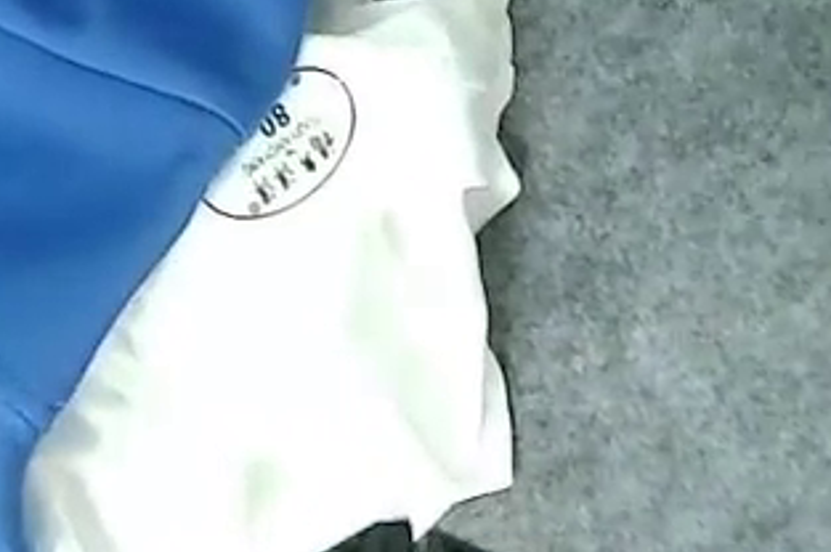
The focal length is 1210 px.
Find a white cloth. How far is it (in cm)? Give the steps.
Pixel: (296, 388)
Opposite edges: (119, 320), (442, 511)
Size in pixels = sqrt((442 - 119)**2 + (511 - 320)**2) = 375 px
True size ~ 6.6 cm
Distance = focal length * true size / size in pixels = 1210 * 6.6 / 375 = 21.3 cm
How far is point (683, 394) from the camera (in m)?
0.23
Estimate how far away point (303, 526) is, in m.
0.21
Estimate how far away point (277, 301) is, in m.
0.21
